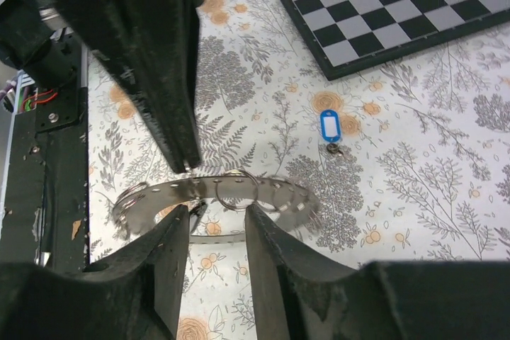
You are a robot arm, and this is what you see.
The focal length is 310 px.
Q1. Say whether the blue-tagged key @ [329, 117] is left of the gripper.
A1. nope

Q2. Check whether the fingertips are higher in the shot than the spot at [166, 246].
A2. yep

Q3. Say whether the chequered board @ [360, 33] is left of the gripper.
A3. nope

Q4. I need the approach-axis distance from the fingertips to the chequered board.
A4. 13.1 inches

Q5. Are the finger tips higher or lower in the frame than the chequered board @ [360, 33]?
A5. lower

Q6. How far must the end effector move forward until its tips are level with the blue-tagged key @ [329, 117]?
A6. 8.8 inches

